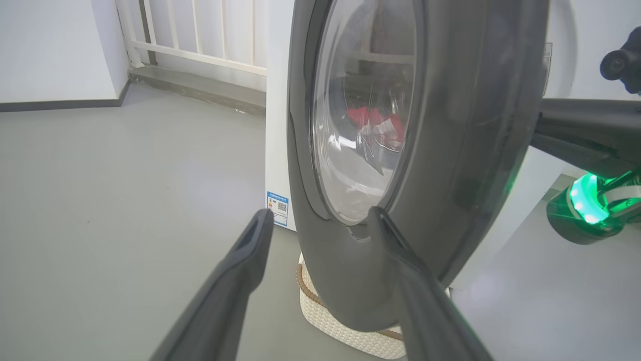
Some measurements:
Query: Which is the more faraway one, the spot at x=517, y=319 or the white railing seen at x=201, y=40? Format: JSON
Result: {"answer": "white railing seen at x=201, y=40"}
Query: From where this photo was taken, how far away is the spot at x=222, y=75 (meters)? Format: JSON
Result: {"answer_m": 1.484}
Query: How far apart, point to point, are the spot at x=56, y=19 and the white railing seen at x=201, y=40 (meters)? Format: JSON
Result: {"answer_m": 0.659}
